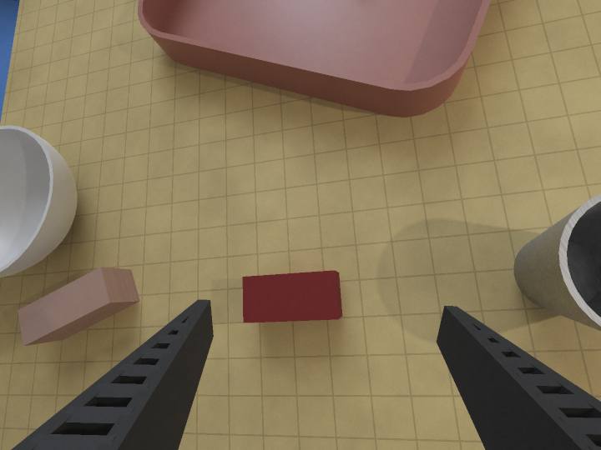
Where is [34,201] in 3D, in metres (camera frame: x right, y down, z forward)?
(-0.259, -0.023, 0.308)

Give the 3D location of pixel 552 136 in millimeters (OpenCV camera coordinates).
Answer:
(177, -62, 222)

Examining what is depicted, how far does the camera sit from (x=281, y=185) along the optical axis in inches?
10.19

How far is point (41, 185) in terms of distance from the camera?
309 millimetres

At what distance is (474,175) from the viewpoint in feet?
0.747

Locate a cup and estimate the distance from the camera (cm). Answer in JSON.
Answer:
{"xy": [552, 272], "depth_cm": 15.0}

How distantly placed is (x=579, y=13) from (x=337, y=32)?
180 mm

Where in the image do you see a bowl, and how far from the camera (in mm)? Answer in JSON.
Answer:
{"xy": [31, 199], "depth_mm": 309}

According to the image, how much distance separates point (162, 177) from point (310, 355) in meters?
0.200

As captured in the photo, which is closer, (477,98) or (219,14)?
(477,98)

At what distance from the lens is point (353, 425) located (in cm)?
21.3

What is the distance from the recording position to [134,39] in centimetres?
32.7

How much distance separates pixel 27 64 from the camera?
0.355 meters

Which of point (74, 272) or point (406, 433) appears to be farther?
point (74, 272)

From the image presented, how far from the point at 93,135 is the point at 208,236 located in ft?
0.557

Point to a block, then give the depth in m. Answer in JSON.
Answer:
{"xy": [292, 297], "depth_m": 0.210}

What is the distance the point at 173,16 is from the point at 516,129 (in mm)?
330

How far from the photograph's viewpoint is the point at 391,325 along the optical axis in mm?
220

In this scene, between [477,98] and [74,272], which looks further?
[74,272]

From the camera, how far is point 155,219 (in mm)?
279
